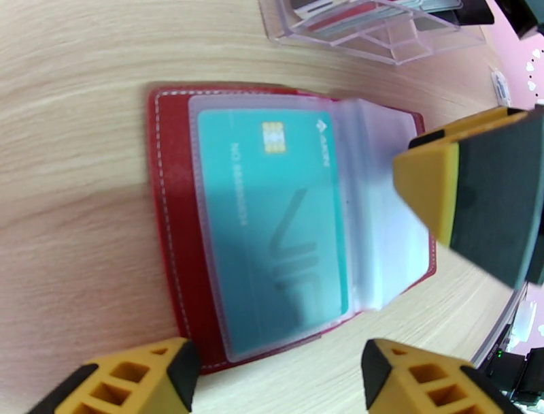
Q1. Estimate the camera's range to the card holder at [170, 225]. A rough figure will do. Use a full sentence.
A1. From where the picture was taken, the card holder at [170, 225] is about 9 centimeters away.

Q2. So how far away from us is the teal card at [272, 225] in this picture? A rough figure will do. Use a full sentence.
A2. The teal card at [272, 225] lies at roughly 10 centimeters from the camera.

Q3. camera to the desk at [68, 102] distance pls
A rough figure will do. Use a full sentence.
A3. Looking through the camera, the desk at [68, 102] is about 7 centimeters away.

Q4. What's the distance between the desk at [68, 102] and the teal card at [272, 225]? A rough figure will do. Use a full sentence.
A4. The direct distance between the desk at [68, 102] and the teal card at [272, 225] works out to 9 centimeters.

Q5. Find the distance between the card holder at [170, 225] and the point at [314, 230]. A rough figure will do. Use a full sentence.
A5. The card holder at [170, 225] and the point at [314, 230] are 5 centimeters apart.

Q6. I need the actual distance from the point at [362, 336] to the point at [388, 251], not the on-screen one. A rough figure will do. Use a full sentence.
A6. From the point at [362, 336] to the point at [388, 251] it is 5 centimeters.

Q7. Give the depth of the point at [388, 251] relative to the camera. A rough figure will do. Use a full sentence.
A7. Along the camera's viewing axis, the point at [388, 251] is 12 centimeters out.

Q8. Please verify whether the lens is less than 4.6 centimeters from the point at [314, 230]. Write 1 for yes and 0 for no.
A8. 0

